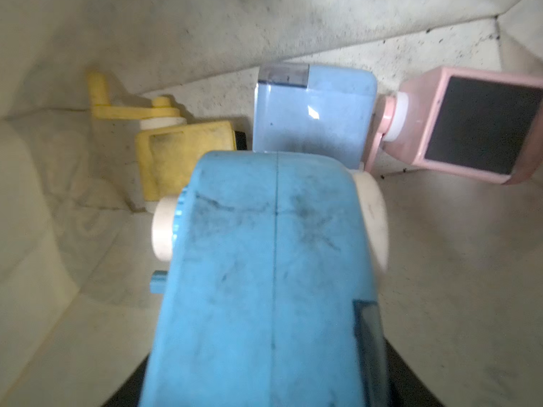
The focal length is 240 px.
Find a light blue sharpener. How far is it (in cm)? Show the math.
Position in the image: (312, 102)
Edges: (255, 101), (369, 121)
Span in pixels = sqrt((369 - 255)**2 + (121 - 101)**2) = 116 px
Real span ~ 7.5 cm
Distance from the camera = focal length * real span / span in pixels = 240 * 7.5 / 116 = 15.5 cm
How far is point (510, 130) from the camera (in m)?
0.134
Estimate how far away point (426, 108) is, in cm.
14.6
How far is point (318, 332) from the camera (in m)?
0.057
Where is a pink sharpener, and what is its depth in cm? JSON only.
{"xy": [469, 123], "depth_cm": 13.8}
